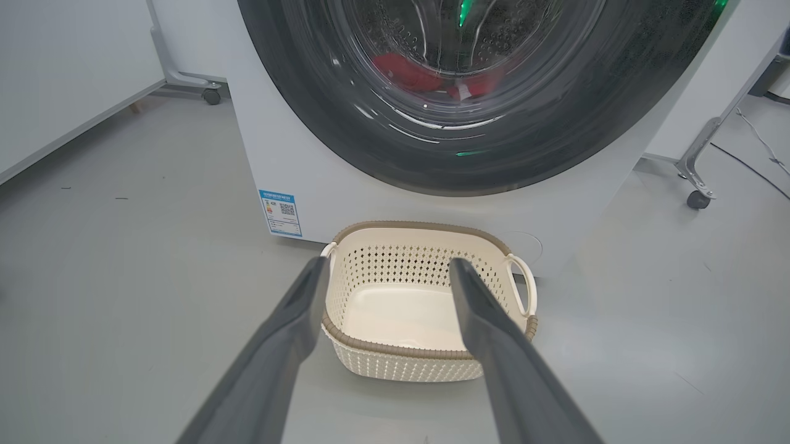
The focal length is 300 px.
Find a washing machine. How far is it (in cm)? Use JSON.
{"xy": [445, 111], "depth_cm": 42.2}
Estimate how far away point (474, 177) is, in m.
0.422
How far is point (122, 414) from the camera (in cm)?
39.8
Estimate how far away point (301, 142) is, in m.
0.469
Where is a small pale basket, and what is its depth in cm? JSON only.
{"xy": [390, 319], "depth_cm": 55.0}
